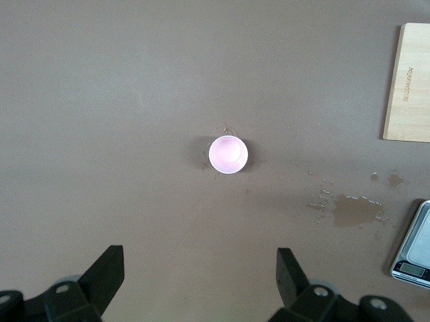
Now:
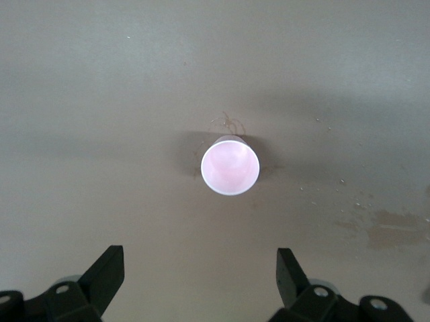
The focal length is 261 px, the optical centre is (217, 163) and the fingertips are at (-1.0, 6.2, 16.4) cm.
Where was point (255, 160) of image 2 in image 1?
[246, 151]
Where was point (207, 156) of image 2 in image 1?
[211, 148]
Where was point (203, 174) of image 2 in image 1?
[209, 166]
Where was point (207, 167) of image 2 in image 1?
[213, 157]
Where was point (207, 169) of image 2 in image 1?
[213, 158]
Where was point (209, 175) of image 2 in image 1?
[214, 161]
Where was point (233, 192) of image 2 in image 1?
[230, 171]
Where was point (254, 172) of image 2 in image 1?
[245, 158]
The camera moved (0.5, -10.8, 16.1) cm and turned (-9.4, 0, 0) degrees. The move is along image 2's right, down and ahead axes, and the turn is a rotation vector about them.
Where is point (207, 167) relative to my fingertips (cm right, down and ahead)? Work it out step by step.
In image 1: (213, 157)
Lens distortion: small
With the camera's turn undone = (213, 157) rotated by (9.4, 0, 0) degrees = (213, 114)
Disparity in y = 114 − 167 = -53 px
Pixels from centre = 114 − 163 = -49 px
Depth = (focal length × move down − pixels from centre × move ahead) ÷ disparity = (261 × (-10.8) − (-49) × 16.1) ÷ (-53) = (-2818.8 − (-788.9)) ÷ (-53) = -2029.9 ÷ (-53) = 38.3 cm
Right of the camera ≈ -1.3 cm
Down from the camera ≈ 0.5 cm
From the fingertips = (right, down, depth) − fingertips = (-1.3, 0.5, 38.3) − (-1.0, 6.2, 16.4) = (-0.3, -5.7, 21.9) cm
Between the fingers? no
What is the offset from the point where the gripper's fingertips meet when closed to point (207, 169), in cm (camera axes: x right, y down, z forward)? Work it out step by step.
In image 1: (213, 158)
Lens distortion: small
With the camera's turn undone = (213, 158) rotated by (9.4, 0, 0) degrees = (213, 115)
Disparity in y = 115 − 169 = -54 px
Pixels from centre = 115 − 163 = -48 px
Depth = (focal length × move down − pixels from centre × move ahead) ÷ disparity = (261 × (-10.8) − (-48) × 16.1) ÷ (-54) = (-2818.8 − (-772.8)) ÷ (-54) = -2046 ÷ (-54) = 37.9 cm
Right of the camera ≈ -1.3 cm
Down from the camera ≈ 0.8 cm
From the fingertips = (right, down, depth) − fingertips = (-1.3, 0.8, 37.9) − (-1.0, 6.2, 16.4) = (-0.3, -5.4, 21.5) cm
Between the fingers? no
